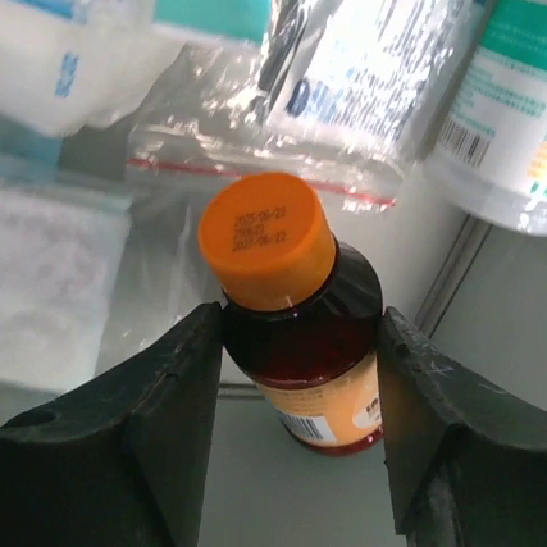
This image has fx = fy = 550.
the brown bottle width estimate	3.9 cm
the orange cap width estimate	2.5 cm
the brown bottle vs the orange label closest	The brown bottle
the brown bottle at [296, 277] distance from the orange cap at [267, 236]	1.0 cm
